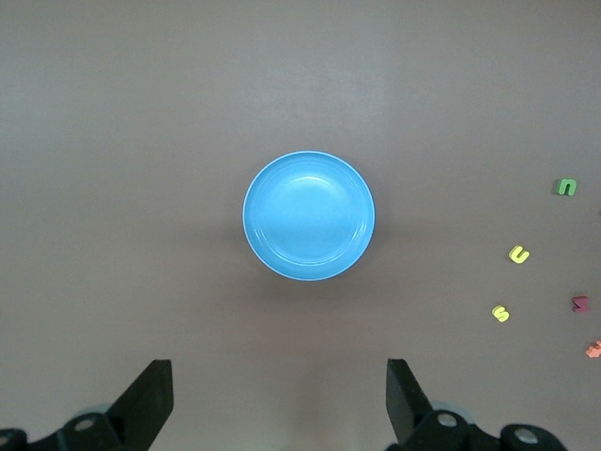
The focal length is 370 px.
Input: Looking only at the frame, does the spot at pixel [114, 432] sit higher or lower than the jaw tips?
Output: lower
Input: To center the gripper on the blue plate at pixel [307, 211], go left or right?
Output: right
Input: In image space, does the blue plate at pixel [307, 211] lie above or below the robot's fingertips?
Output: above
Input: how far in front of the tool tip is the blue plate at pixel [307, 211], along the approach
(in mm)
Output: 405 millimeters
